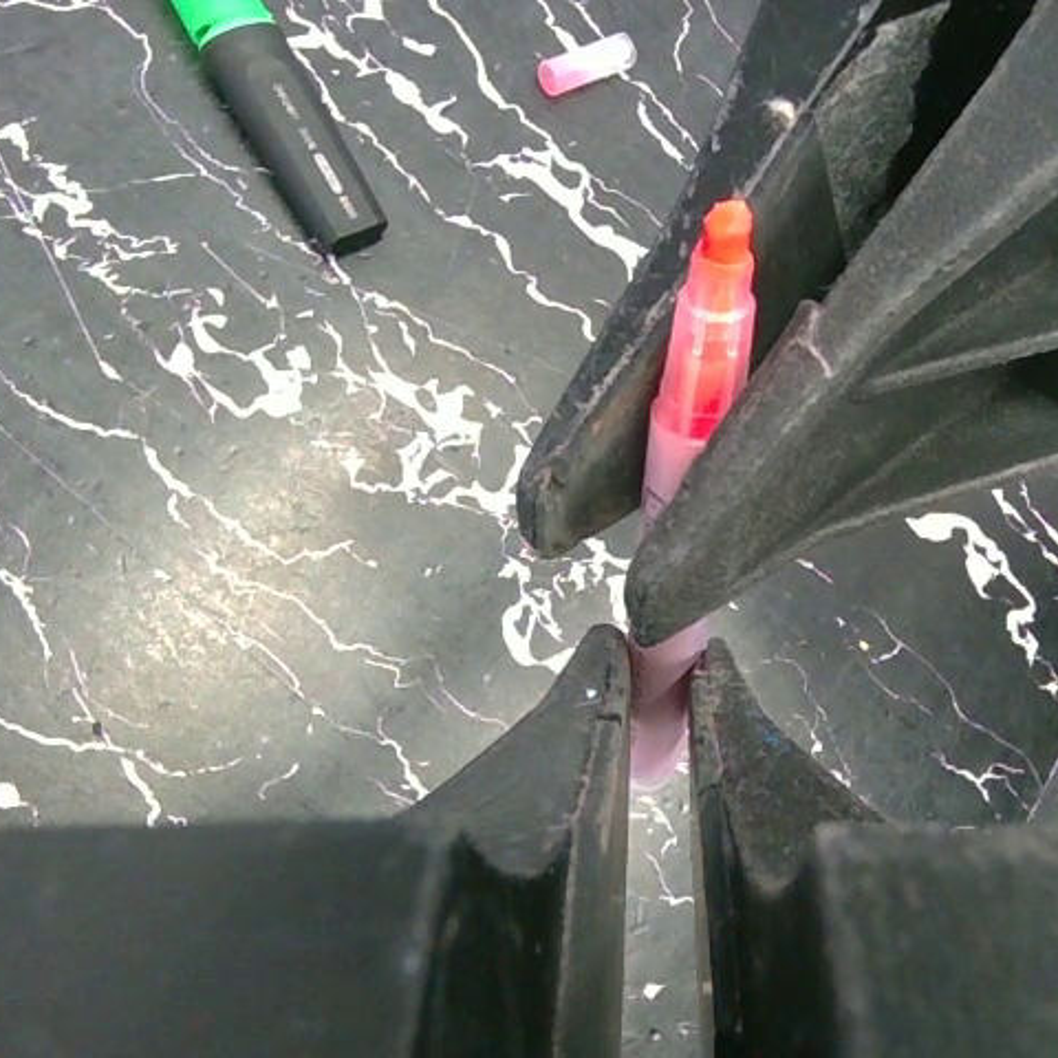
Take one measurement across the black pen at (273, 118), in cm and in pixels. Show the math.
Actual size ≈ 2.8 cm
Opposite edges: (243, 137), (316, 93)
Size in pixels = √((316 - 243)² + (137 - 93)²) = 85 px
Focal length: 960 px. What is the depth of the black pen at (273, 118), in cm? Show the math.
Distance = focal length · actual size / size in pixels = 960 · 2.8 / 85 = 31.6 cm
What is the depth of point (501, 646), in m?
0.312
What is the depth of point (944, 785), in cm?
37.3
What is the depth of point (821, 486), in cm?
11.3
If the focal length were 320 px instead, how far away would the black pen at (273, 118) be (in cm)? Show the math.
Distance = focal length · actual size / size in pixels = 320 · 2.8 / 85 = 10.5 cm
